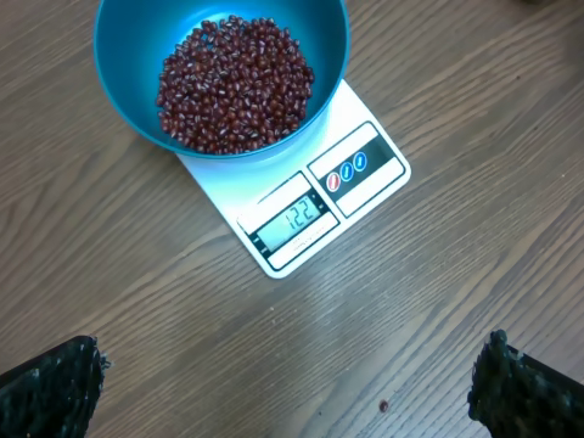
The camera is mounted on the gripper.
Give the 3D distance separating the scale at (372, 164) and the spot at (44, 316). About 307 millimetres apart.
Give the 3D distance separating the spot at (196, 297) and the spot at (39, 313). About 134 millimetres apart.
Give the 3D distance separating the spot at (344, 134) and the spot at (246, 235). About 119 millimetres apart.
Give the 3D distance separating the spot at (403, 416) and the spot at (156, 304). About 227 millimetres apart.
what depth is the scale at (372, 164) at About 336 millimetres from the camera.
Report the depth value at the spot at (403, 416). The depth is 326 millimetres.
